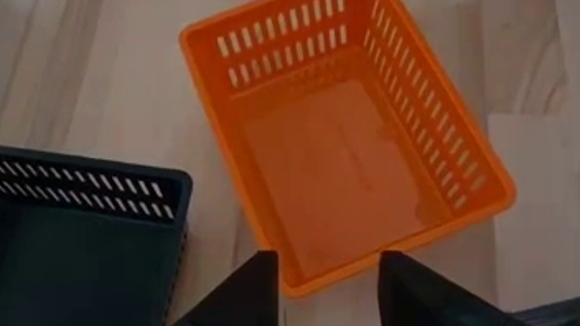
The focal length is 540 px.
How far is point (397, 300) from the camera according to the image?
92 mm

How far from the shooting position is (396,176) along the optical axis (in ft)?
1.00

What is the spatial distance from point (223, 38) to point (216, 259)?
120 millimetres

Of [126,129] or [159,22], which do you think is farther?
[159,22]

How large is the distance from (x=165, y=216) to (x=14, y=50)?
17.4 cm

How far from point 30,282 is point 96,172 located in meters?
0.09

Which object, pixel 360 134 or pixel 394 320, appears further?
pixel 360 134

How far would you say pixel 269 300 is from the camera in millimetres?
82

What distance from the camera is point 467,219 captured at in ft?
0.76

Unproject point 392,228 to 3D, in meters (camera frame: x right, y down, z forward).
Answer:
(0.056, 0.036, 0.292)

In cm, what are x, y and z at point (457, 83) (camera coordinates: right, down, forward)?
(10.1, -4.8, 32.6)

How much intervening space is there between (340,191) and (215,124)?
0.279 feet

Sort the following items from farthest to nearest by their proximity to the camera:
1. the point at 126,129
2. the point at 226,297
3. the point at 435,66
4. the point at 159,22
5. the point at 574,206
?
1. the point at 159,22
2. the point at 126,129
3. the point at 574,206
4. the point at 435,66
5. the point at 226,297

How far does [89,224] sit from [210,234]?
0.232ft

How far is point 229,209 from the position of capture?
0.30 m

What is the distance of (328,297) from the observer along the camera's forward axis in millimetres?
280

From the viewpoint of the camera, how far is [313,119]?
1.057 ft

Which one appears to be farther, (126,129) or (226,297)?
(126,129)

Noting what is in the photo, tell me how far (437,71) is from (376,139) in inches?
2.56

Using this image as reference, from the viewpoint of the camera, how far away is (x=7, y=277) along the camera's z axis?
0.29 meters

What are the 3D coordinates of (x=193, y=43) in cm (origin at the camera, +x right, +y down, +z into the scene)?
(-5.0, -6.2, 28.0)

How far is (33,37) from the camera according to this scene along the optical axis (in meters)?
0.36

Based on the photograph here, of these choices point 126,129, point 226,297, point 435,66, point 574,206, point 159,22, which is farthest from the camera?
point 159,22
